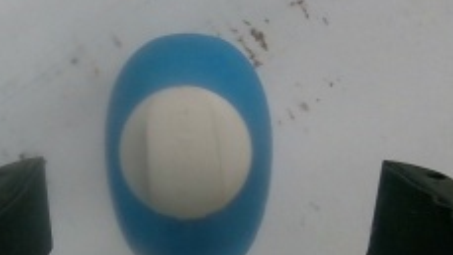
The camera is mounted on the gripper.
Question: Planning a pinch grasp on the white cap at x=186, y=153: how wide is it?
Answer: 32 millimeters

